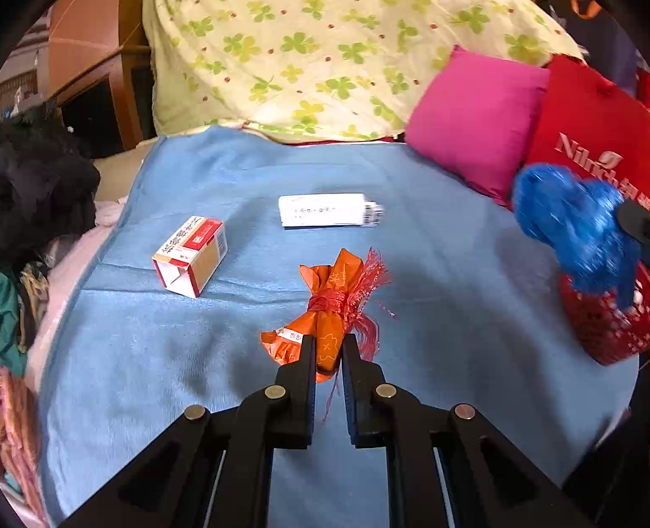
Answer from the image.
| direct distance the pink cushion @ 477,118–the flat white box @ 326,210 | 37.4 centimetres. |
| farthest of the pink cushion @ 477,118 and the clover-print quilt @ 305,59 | The clover-print quilt. |
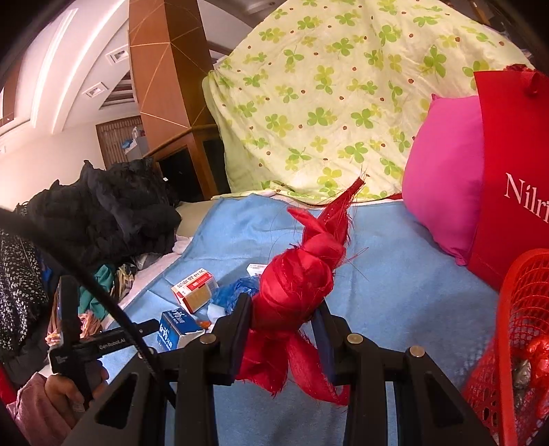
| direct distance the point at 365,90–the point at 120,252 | 111.6 centimetres. |
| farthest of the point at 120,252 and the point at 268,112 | The point at 268,112. |
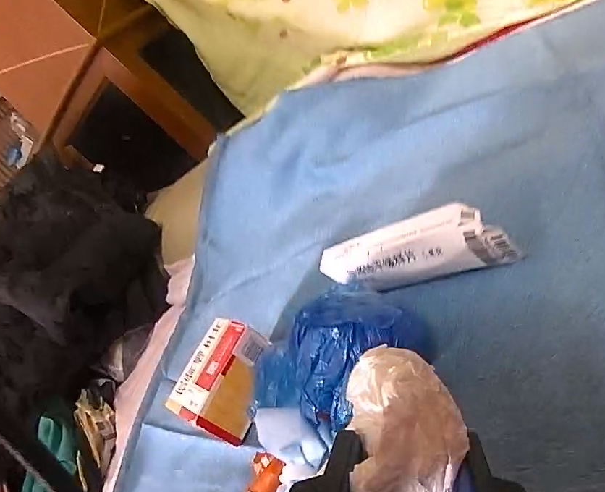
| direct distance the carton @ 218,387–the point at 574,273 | 23.4 centimetres. |
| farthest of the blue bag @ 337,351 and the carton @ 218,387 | The carton. |
